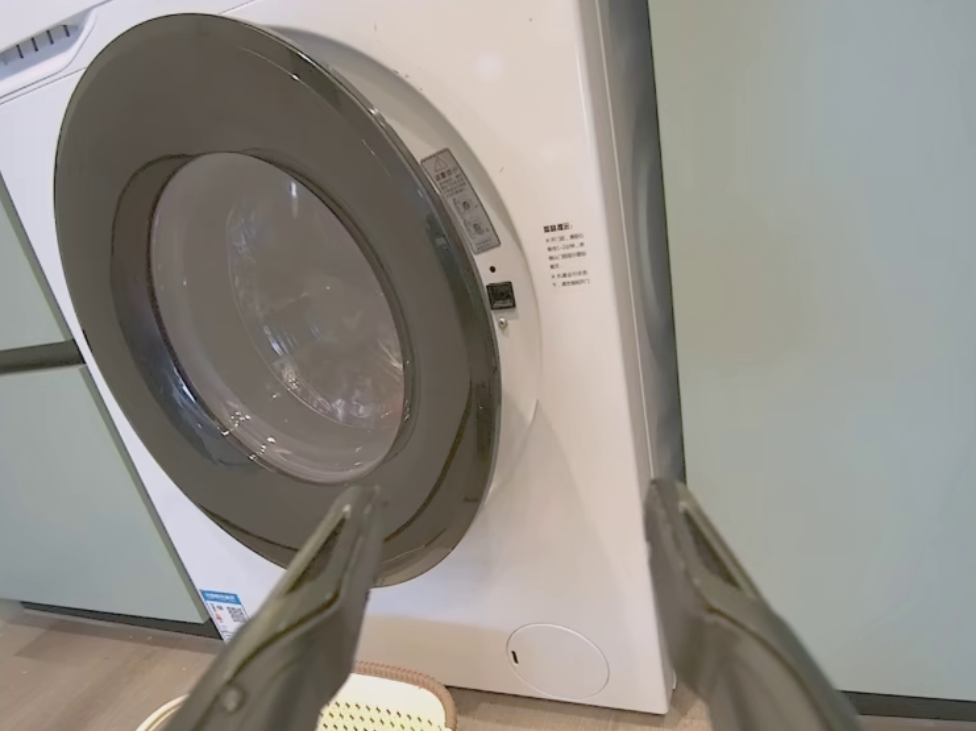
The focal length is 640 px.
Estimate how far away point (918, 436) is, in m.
0.472
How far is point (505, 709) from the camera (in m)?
0.747
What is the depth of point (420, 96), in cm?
46.9
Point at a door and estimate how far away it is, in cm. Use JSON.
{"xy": [444, 320], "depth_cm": 48.0}
